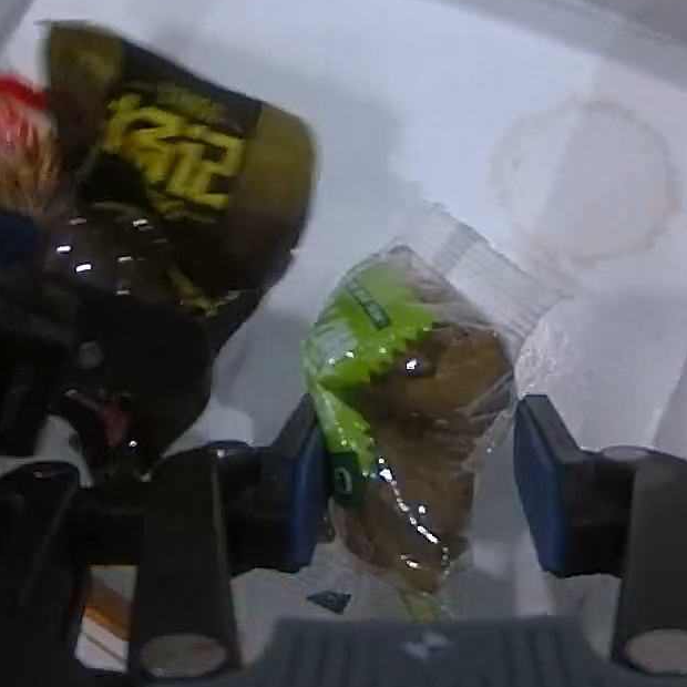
Question: Want the round stain closer to the image centre? Push it from which side, left or right?
Answer: Right.

Question: Someone directly behind the camera, looking where it looks, wants to face the round stain. Should they turn left or right?
Answer: Right.

